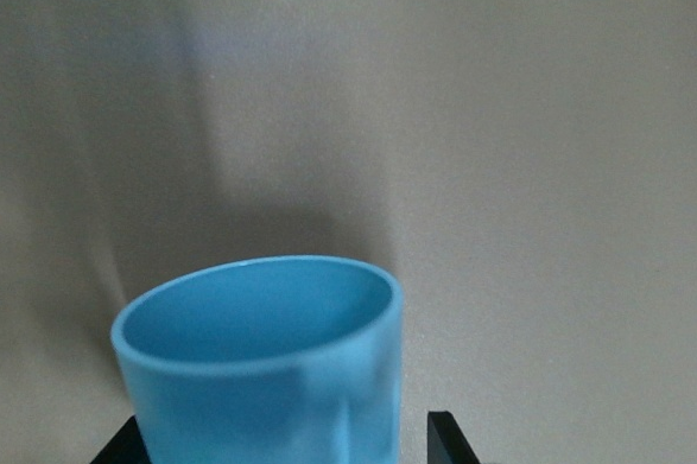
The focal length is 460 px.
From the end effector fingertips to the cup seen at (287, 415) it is 62 mm.
